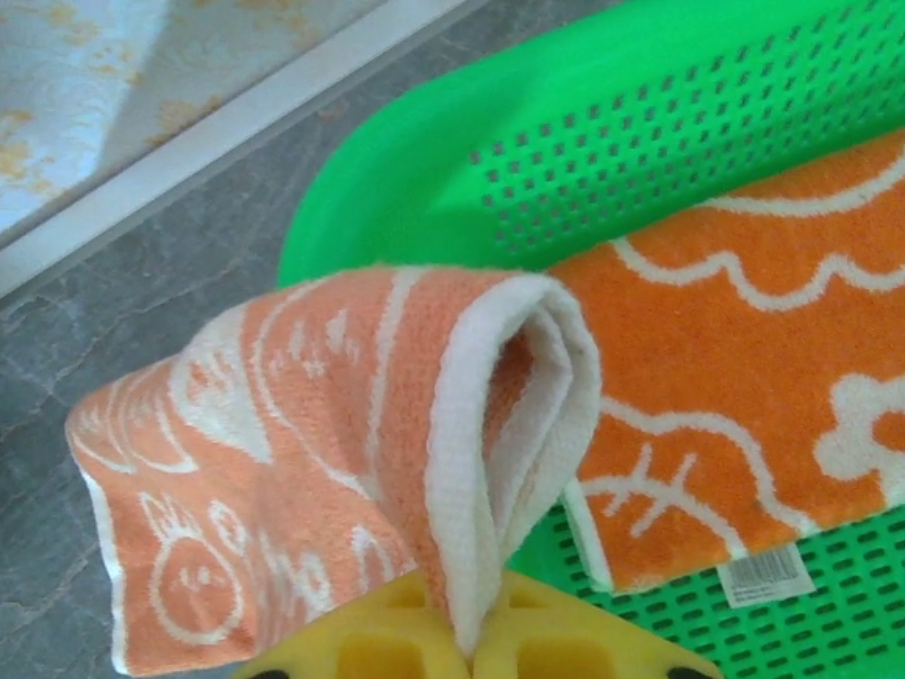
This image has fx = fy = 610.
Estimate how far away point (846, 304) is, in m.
0.214
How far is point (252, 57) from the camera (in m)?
0.280
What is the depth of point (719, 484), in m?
0.213
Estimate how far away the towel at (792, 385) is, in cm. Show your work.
Real size ~ 12.2 cm
Edge pixels: (729, 194), (838, 524)
Size in the image = sqrt((838 - 729)**2 + (524 - 194)**2) = 348 px
Distance from the camera = focal length * real size / size in the image = 610 * 12.2 / 348 = 21.4 cm
